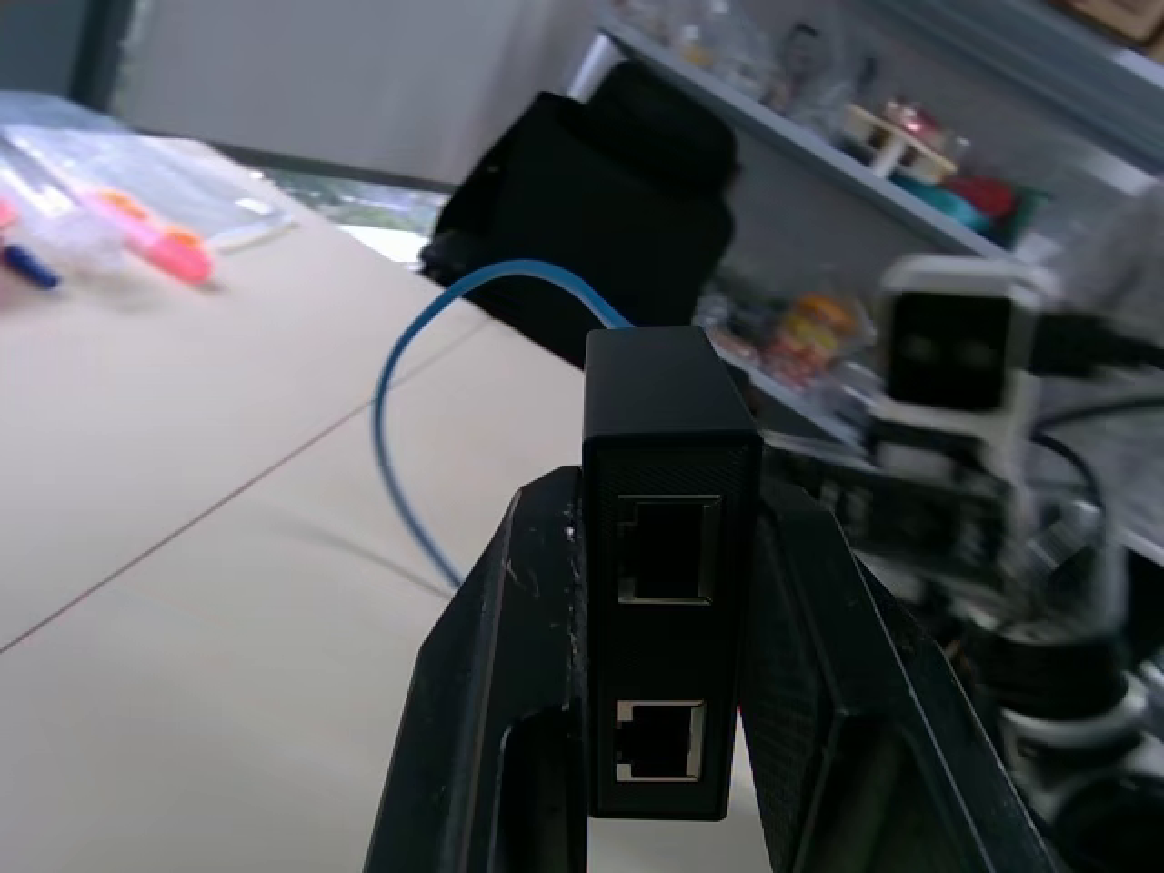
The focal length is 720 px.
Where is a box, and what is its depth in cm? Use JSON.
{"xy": [662, 628], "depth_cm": 8.4}
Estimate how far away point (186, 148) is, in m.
0.650
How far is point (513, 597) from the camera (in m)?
0.066
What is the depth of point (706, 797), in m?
0.094
